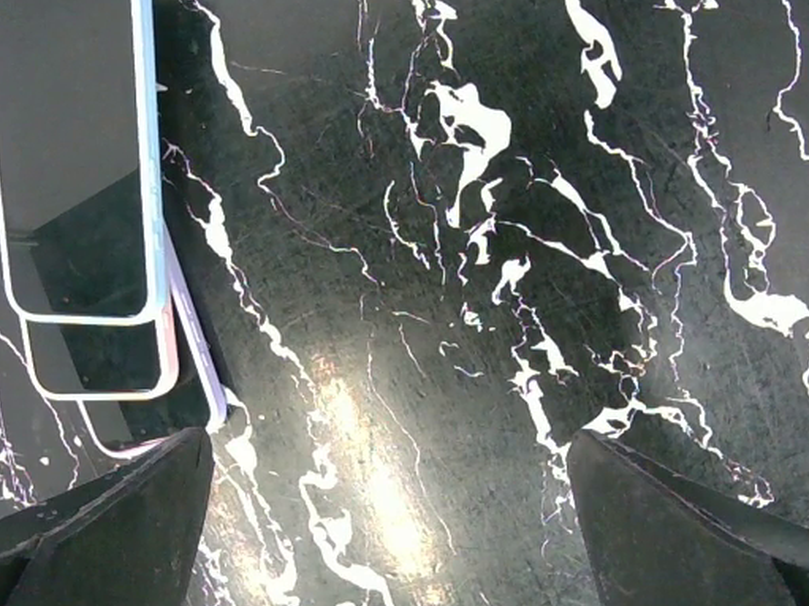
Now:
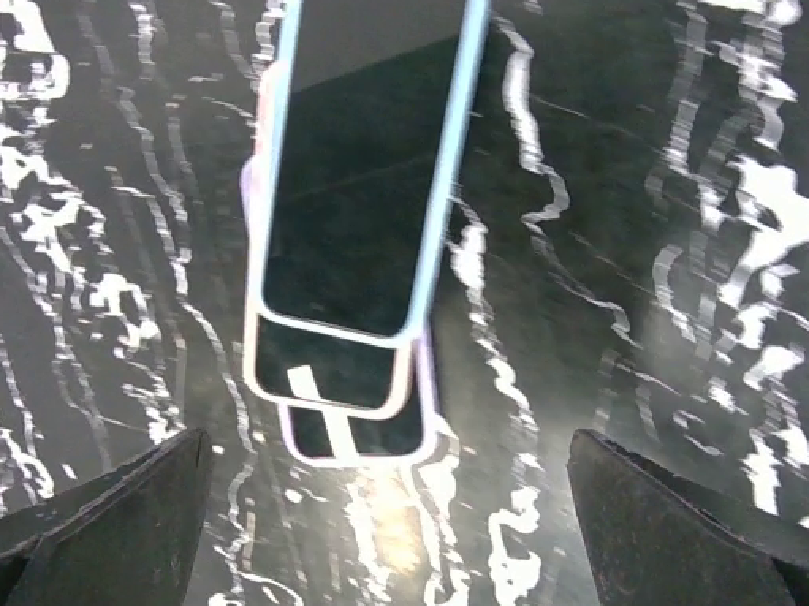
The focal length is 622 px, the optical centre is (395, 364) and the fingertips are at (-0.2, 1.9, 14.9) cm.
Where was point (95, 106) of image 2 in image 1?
out of view
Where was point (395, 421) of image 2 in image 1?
[176, 398]
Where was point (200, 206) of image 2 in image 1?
out of view
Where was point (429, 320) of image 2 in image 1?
[189, 295]
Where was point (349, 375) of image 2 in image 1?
[119, 361]
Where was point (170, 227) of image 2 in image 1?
out of view
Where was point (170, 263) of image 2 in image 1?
out of view
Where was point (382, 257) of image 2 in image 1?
[111, 239]
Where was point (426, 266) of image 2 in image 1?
[149, 240]
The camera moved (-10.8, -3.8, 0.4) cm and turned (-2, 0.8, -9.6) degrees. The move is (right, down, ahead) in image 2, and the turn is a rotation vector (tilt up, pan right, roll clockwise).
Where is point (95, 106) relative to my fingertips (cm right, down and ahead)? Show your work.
Match in image 1: out of view, so can't triangulate
Depth ≈ 31.0 cm
Right of the camera ≈ -15.1 cm
Down from the camera ≈ -13.0 cm
Offset = (right, down, depth) - fingertips = (-15.1, -13.0, 31.0) - (-0.2, 1.9, 14.9) = (-14.9, -14.9, 16.1) cm
Between the fingers? no
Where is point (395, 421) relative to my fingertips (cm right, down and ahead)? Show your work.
Match in image 1: (176, 398)
Lens distortion: small
With the camera's turn undone = (176, 398) rotated by (2, -0.8, 9.6) degrees = (165, 339)
Parallax in x = 165 - 395 = -230 px
Pixels from centre = 165 - 395 = -230 px
Depth = (focal length * move right - pixels from centre * move ahead) / parallax = (622 * (-10.8) - (-230) * 0.4) / (-230) = (-6717.6 - (-92)) / (-230) = -6625.6 / (-230) = 28.8 cm
Right of the camera = (x - centre x) * depth / focal length = (395 - 395) * 28.8 / 622 = 0.0 cm
Down from the camera = (y - centre y) * depth / focal length = (421 - 364) * 28.8 / 622 = 2.6 cm
Offset = (right, down, depth) - fingertips = (0.0, 2.6, 28.8) - (-0.2, 1.9, 14.9) = (0.2, 0.7, 13.9) cm
Between the fingers? no
